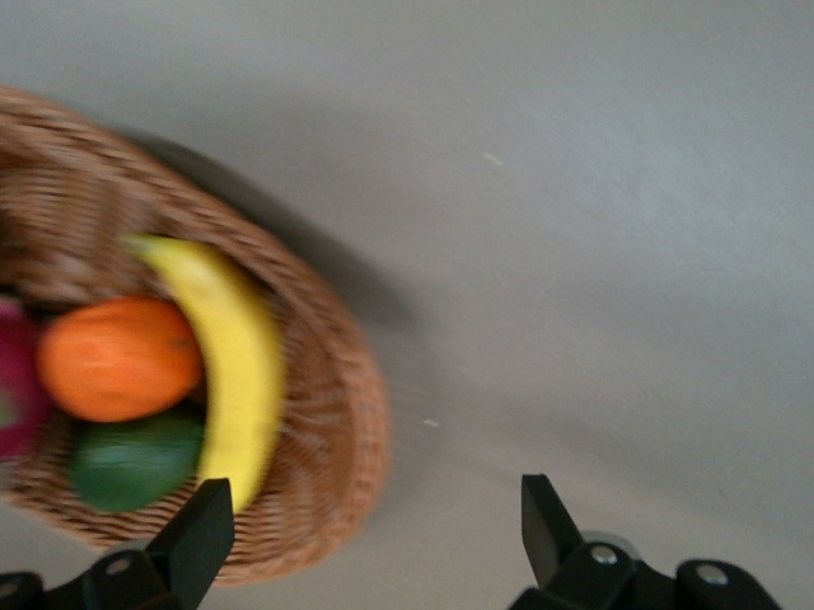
How distant is the wicker basket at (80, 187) from the gripper fingertips? -> Around 26.1cm
What is the distance that the fingertips are from the orange fruit? -> Around 17.5cm
In the gripper's own coordinates, how far up or down is the banana from its approach axis? -> 3.4cm up
Project the fingertip-to-banana vector onto the approach axis: how long is it? -> Around 11.4cm
For the next grasp on the banana, shift left or shift right? -> Left
